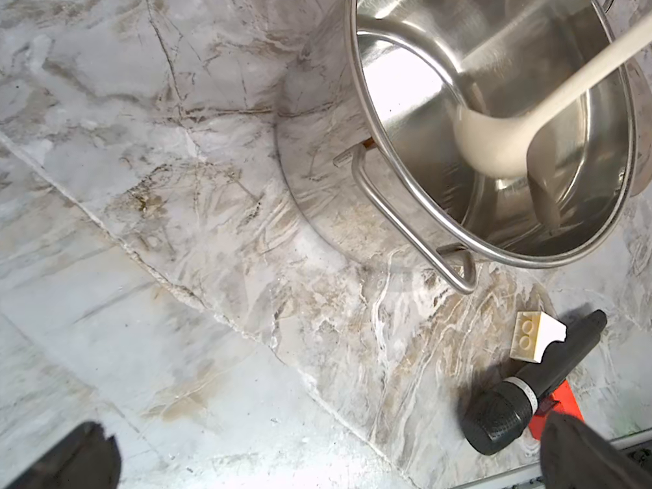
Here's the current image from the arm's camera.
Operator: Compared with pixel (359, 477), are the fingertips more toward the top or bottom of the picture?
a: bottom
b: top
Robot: b
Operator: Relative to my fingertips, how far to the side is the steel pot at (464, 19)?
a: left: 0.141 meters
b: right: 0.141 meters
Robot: b
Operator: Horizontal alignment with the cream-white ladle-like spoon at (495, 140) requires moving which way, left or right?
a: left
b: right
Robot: b
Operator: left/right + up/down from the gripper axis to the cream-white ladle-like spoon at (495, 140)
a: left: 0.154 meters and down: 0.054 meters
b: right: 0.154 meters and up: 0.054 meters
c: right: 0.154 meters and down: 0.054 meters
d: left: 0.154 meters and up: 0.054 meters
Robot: c
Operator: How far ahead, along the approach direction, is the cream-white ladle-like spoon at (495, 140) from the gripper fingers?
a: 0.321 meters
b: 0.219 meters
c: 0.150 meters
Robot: a
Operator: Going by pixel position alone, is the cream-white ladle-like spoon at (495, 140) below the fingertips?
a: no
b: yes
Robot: a
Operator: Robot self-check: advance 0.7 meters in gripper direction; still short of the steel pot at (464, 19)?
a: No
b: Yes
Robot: a
